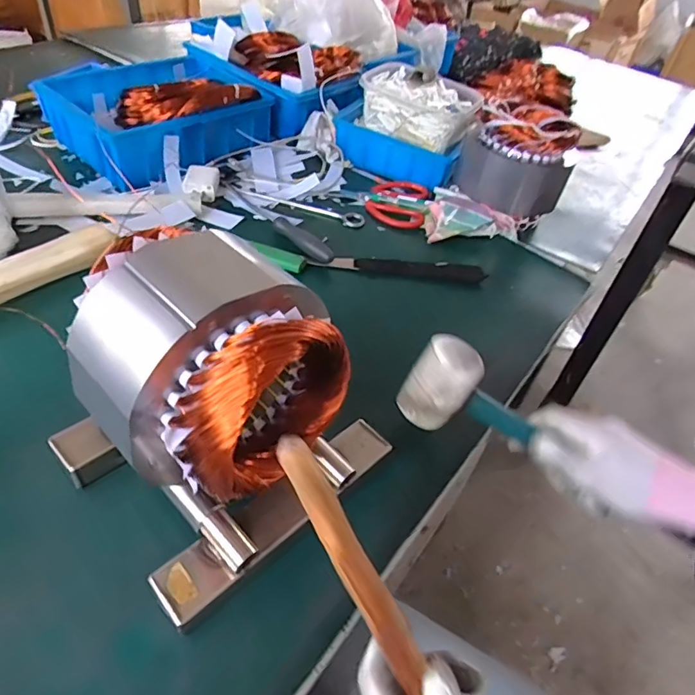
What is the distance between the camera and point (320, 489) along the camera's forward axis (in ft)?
0.946

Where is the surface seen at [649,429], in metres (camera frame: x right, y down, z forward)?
(0.929, 0.252, 1.568)

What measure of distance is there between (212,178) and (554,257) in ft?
1.539

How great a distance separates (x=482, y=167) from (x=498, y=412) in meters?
0.382

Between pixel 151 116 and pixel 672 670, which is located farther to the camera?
pixel 672 670

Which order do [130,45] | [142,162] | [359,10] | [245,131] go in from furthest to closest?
1. [130,45]
2. [359,10]
3. [245,131]
4. [142,162]

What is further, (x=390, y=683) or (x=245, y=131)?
(x=245, y=131)

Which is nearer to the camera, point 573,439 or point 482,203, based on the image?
point 573,439

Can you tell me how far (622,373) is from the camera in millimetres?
1625

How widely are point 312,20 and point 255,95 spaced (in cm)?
31.2

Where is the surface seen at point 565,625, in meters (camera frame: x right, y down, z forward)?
(0.453, 0.577, 1.059)

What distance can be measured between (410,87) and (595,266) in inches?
14.34

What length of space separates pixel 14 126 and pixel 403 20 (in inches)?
28.92

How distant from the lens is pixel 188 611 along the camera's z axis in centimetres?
31.0

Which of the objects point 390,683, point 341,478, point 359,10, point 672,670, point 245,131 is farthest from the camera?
point 672,670

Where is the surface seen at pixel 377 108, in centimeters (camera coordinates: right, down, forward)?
(4.3, -34.4, 73.3)

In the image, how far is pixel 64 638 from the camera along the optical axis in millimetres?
312

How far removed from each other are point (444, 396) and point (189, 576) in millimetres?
222

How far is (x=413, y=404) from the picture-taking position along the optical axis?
0.418 m

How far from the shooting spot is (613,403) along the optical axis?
161.4 cm

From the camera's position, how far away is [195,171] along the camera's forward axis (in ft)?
2.274

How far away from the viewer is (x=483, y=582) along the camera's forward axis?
1094mm

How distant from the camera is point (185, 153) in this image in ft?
2.274
